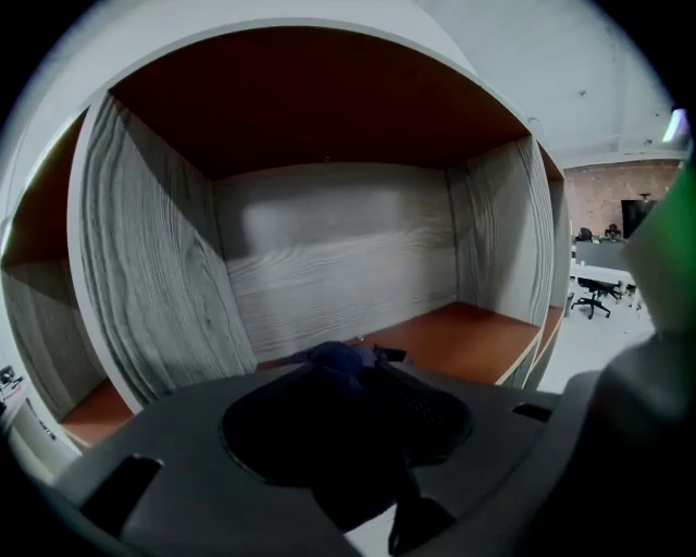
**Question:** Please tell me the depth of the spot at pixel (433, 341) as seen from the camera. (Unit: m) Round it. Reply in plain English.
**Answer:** The estimated depth of the spot at pixel (433, 341) from the camera is 0.16m.

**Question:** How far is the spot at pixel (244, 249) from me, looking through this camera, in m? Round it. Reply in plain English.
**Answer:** From the lens, the spot at pixel (244, 249) is about 0.15m away.

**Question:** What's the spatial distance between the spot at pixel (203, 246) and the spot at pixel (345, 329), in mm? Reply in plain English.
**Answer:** The Euclidean distance from the spot at pixel (203, 246) to the spot at pixel (345, 329) measures 164mm.

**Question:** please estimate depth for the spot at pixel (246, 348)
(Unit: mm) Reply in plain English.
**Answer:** Seen from the camera, the spot at pixel (246, 348) lies at a depth of 145mm.

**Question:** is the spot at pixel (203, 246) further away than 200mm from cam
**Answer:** Nope.

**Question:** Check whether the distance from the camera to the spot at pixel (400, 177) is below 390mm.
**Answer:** Yep.

